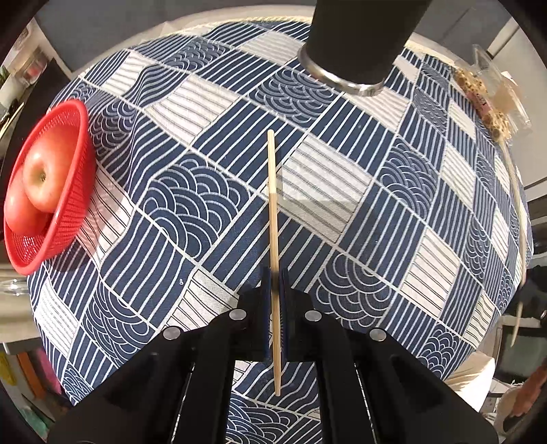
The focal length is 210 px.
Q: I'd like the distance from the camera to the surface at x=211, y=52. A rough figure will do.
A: roughly 8 in
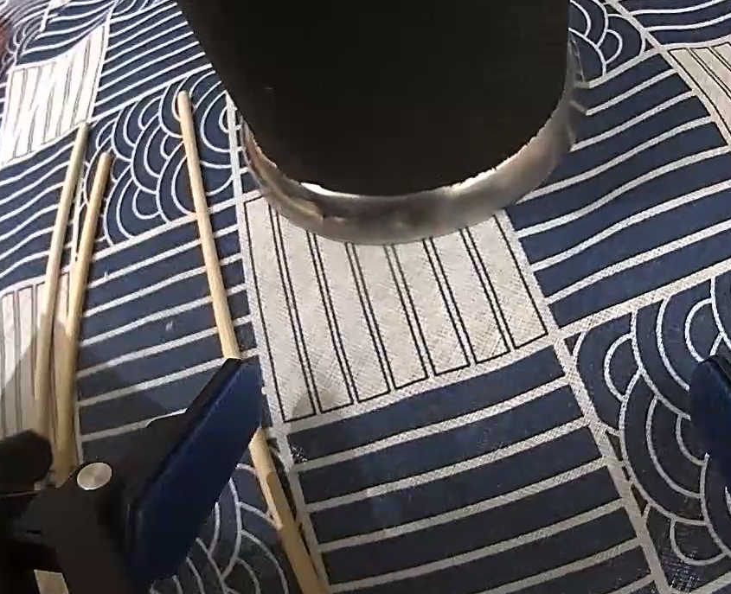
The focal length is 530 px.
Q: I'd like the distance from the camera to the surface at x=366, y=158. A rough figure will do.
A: roughly 5 in
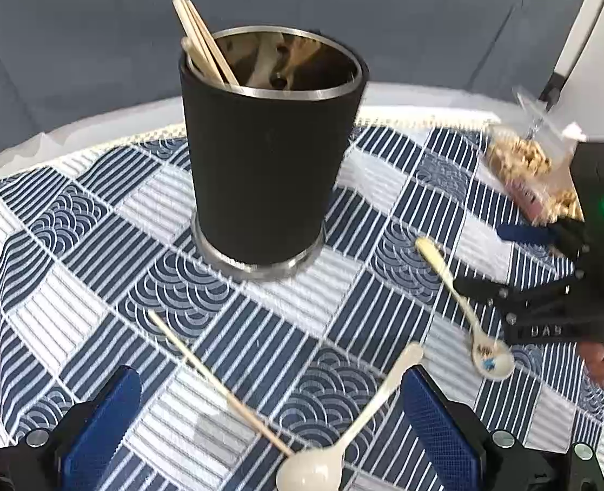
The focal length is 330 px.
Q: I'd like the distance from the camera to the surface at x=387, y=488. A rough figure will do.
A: roughly 8 in
